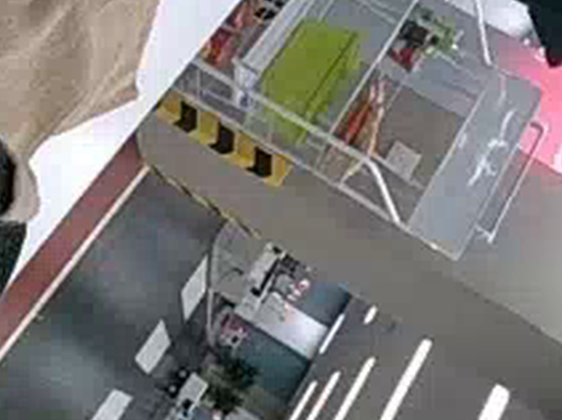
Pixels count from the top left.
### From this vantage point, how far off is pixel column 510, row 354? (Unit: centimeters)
It's about 259.5 centimeters away.

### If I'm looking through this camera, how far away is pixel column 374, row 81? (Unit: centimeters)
Around 179.9 centimeters.

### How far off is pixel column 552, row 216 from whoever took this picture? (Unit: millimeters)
The camera is 2468 millimeters from pixel column 552, row 216.

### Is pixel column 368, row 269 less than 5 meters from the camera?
yes

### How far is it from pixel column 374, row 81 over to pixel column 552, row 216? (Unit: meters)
Straight line: 1.135 meters.

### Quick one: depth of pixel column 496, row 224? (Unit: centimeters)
Close to 219.8 centimeters.

